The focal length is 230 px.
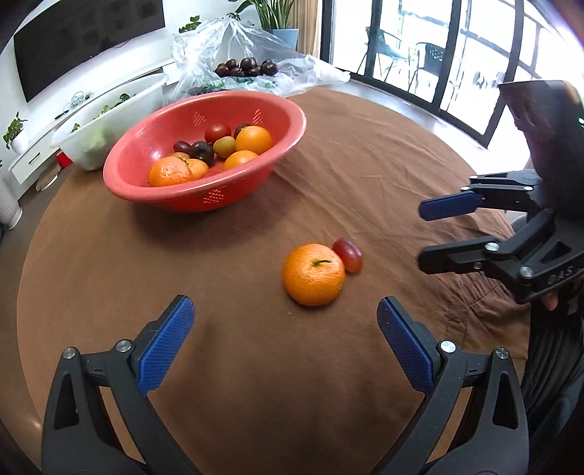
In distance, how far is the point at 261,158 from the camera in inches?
5.48

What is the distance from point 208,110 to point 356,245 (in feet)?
0.769

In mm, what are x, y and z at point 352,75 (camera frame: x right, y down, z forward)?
(739, -1740, 1947)

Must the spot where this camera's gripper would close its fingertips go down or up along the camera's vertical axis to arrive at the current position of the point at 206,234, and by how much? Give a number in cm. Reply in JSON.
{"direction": "up", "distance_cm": 3.5}

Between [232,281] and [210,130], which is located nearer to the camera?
[232,281]

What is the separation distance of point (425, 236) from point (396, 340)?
0.408 ft

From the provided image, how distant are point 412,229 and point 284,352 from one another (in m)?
0.147

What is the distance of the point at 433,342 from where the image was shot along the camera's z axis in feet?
0.217

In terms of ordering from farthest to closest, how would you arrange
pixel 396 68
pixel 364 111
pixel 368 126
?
pixel 396 68
pixel 364 111
pixel 368 126

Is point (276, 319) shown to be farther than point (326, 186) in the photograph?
No

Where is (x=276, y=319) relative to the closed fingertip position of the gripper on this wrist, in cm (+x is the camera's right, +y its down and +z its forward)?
(-0.5, 1.9, 0.5)

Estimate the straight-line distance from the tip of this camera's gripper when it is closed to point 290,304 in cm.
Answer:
1.6

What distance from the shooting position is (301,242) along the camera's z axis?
0.171 m

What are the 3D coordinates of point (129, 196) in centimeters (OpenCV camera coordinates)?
(-10.5, -2.5, 12.4)

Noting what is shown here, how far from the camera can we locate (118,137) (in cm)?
22.1

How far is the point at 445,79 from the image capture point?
1210 mm

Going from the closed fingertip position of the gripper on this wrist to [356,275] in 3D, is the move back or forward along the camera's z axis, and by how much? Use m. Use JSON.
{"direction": "forward", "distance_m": 0.023}

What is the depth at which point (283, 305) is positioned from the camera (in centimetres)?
14.1

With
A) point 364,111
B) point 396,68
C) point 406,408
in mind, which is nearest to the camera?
point 406,408

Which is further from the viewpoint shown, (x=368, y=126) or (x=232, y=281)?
(x=368, y=126)

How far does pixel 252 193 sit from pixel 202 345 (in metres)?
0.136

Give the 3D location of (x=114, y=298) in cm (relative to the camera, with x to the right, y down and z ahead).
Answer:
(-13.7, 5.1, 13.8)

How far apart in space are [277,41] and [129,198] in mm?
400

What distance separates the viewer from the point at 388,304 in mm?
99

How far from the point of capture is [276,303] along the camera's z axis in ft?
0.467

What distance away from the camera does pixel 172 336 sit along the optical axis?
0.274 feet

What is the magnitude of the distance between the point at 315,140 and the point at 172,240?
0.654 ft
